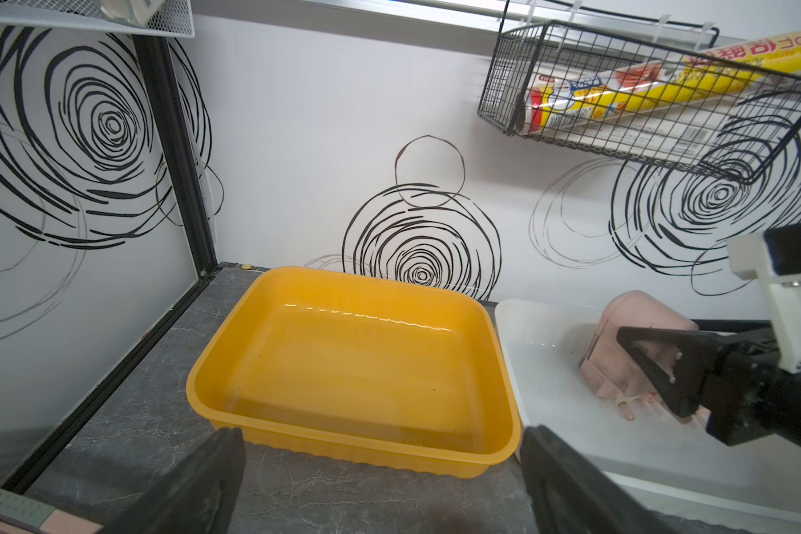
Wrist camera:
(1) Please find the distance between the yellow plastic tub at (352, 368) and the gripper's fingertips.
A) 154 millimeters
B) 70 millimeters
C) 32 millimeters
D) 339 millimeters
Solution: D) 339 millimeters
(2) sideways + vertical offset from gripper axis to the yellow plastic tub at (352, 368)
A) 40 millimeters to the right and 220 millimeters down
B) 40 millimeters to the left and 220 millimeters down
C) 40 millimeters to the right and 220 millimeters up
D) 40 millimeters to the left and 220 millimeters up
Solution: B) 40 millimeters to the left and 220 millimeters down
